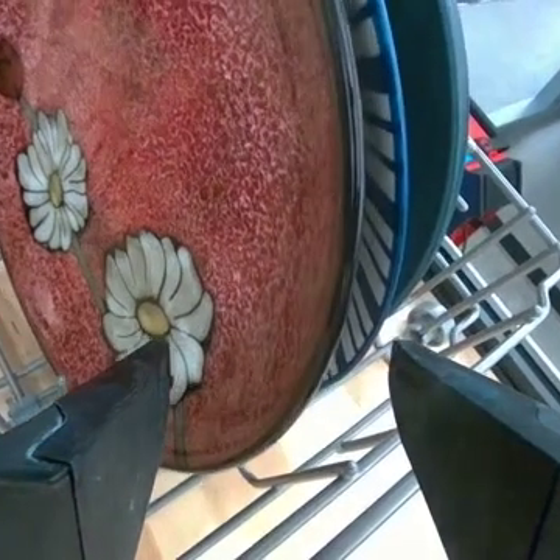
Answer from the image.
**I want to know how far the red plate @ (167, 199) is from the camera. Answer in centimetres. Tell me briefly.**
It's roughly 16.2 cm from the lens.

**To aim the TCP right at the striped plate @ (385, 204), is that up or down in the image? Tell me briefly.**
Head up to aim at the striped plate @ (385, 204).

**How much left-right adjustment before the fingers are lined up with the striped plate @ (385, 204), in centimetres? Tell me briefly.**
1.7 cm right to line up with the striped plate @ (385, 204).

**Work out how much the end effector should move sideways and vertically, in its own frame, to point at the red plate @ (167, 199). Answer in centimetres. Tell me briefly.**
The gripper should go 3.7 cm left and 2.1 cm up.

